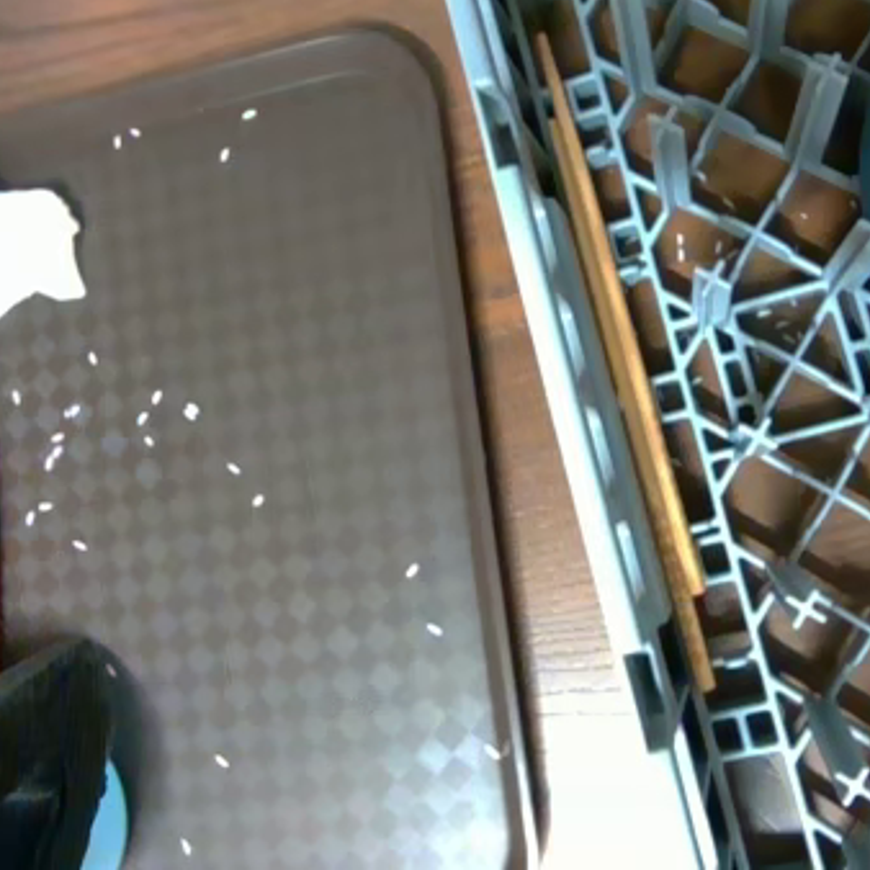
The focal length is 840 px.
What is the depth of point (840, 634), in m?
0.332
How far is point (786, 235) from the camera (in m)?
0.347
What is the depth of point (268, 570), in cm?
37.9
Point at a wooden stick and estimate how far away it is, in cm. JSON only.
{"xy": [683, 564], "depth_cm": 32.2}
